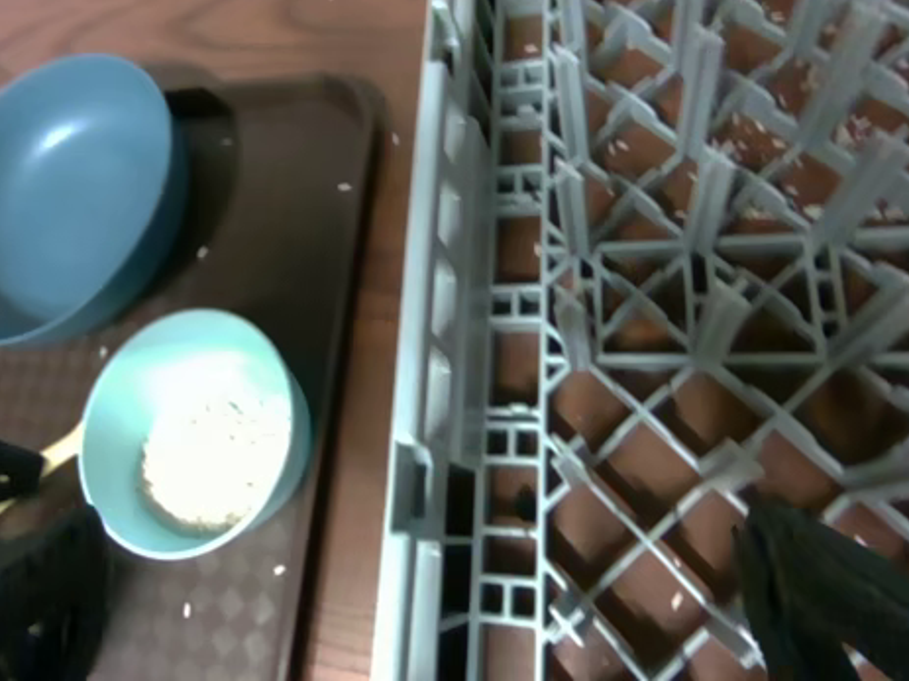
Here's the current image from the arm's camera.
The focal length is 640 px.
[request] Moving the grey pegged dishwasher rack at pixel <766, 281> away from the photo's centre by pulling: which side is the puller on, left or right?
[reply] Right
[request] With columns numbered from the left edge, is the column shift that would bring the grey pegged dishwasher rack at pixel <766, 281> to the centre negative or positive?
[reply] Negative
